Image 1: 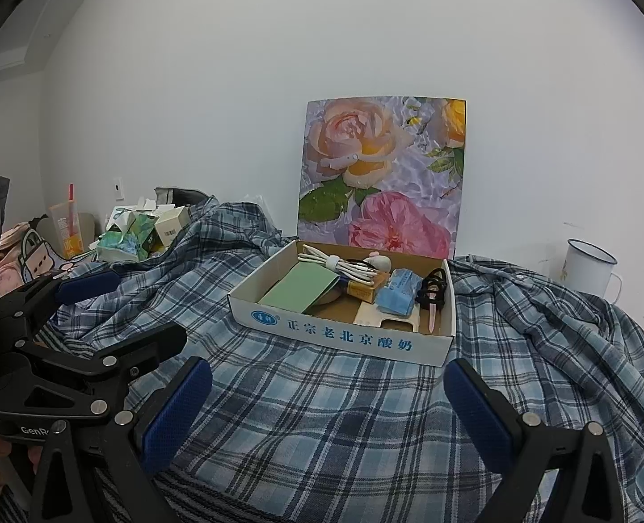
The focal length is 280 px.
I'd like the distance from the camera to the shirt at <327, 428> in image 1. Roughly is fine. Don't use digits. eighteen centimetres
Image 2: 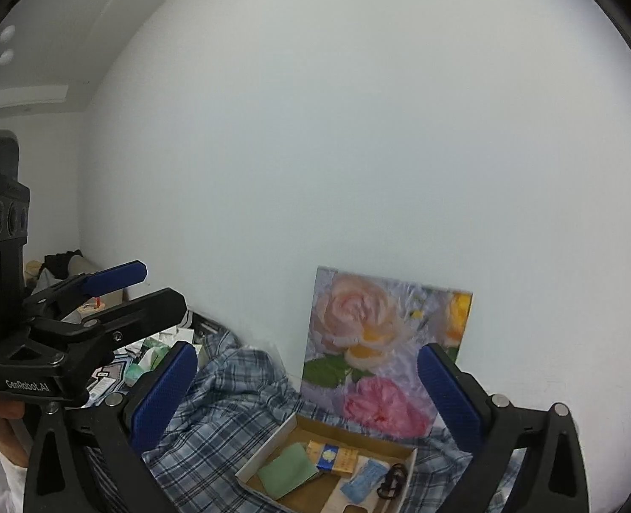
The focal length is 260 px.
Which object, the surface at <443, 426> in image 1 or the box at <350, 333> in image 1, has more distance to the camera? the box at <350, 333> in image 1
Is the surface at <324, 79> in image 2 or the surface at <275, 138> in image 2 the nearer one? the surface at <324, 79> in image 2
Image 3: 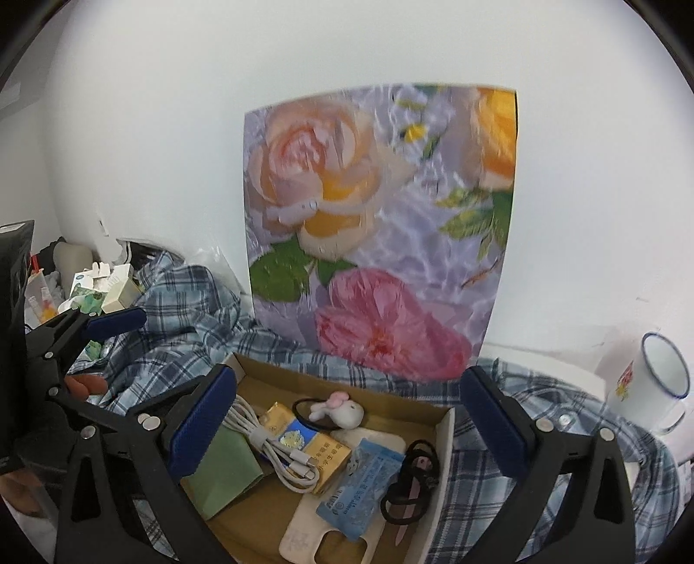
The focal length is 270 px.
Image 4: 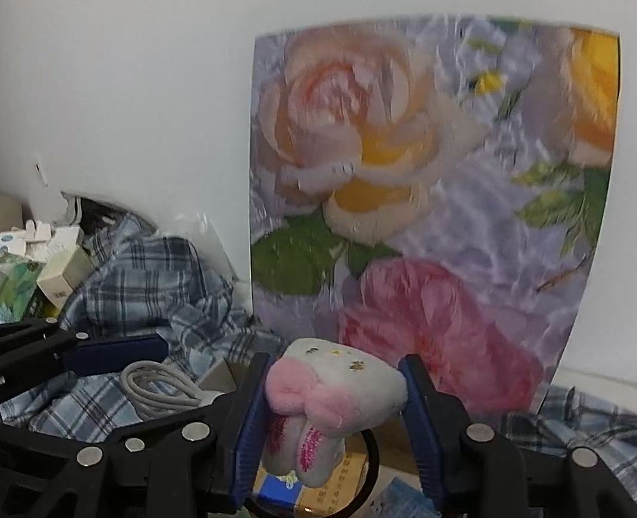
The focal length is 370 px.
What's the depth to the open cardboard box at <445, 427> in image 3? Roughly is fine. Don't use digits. nineteen centimetres
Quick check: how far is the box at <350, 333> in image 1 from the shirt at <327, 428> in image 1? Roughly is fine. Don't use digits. nine centimetres
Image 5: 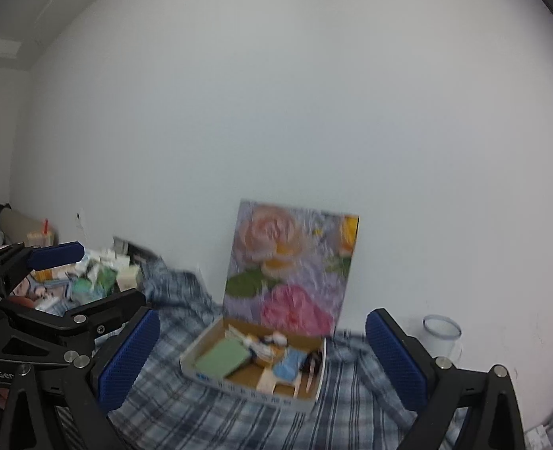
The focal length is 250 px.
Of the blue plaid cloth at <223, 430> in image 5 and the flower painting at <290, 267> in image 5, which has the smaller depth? the blue plaid cloth
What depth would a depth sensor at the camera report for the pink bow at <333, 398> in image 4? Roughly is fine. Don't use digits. nine centimetres
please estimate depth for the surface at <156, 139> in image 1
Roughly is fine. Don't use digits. sixty-seven centimetres
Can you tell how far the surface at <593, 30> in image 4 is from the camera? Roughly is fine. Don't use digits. fourteen centimetres
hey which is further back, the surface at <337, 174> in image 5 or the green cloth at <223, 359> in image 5 the surface at <337, 174> in image 5
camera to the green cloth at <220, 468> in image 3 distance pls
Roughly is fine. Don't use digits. sixteen centimetres
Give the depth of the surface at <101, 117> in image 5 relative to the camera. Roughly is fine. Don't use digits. seventy-eight centimetres
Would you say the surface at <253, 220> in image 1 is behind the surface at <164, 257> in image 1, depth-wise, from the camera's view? yes
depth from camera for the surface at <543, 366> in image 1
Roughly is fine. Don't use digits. twenty centimetres
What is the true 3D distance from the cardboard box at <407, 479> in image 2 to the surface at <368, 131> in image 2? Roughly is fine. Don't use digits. fifty-eight centimetres
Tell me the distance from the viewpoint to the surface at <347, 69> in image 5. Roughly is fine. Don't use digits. forty-nine centimetres
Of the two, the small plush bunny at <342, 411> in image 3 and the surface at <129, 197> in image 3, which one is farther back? the surface at <129, 197> in image 3
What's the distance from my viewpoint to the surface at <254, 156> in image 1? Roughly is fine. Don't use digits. fifty-seven centimetres
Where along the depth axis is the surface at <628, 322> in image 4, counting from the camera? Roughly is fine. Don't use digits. twenty-three centimetres
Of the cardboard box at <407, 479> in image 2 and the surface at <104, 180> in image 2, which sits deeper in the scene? the surface at <104, 180> in image 2
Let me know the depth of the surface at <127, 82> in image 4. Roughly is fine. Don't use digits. forty-two centimetres
